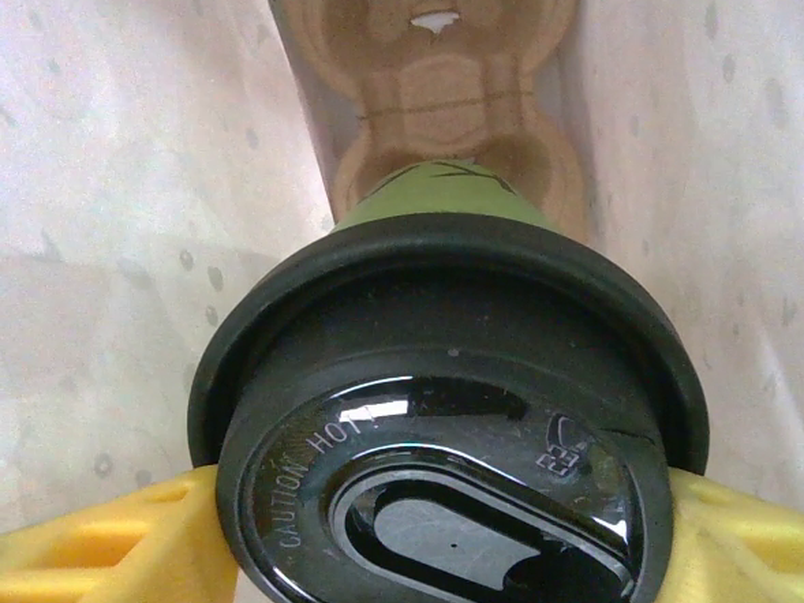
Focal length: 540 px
In a top-to-bottom list of what's in the photo, would the lidded cup at <451, 430> be placed after the carrier at <444, 62>?
yes
Pulled directly away from the camera, would the carrier at <444, 62> lead the way ahead of the lidded cup at <451, 430>?
yes
Judging sizes from this photo as if everything were the same distance away, would you overestimate or underestimate the size of the carrier at <444, 62> relative to the lidded cup at <451, 430>?
underestimate
In pixel coordinates where y counts downward from the top row, which of the lidded cup at <451, 430> or the carrier at <444, 62> has the larger y value?
the lidded cup
